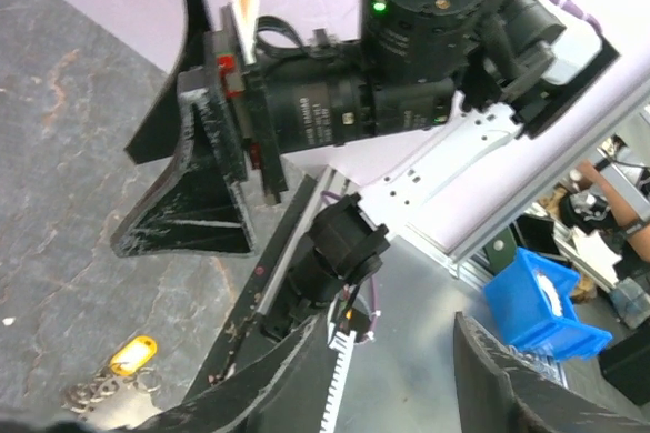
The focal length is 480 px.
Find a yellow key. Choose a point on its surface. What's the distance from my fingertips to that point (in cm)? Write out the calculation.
Where the fingertips would meet: at (389, 326), depth ≈ 14.9 cm
Yellow key: at (132, 355), depth ≈ 42.5 cm
Forward = object depth − fingertip depth = 42.5 − 14.9 = 27.6 cm
Right of the fingertips ≈ -23.3 cm
Down from the fingertips ≈ 6.1 cm
Straight-line distance = √(forward² + right² + down²) = √(27.6² + (-23.3)² + 6.1²) = 36.6 cm
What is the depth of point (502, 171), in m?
0.817
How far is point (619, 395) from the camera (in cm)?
308.4
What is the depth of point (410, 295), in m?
0.767
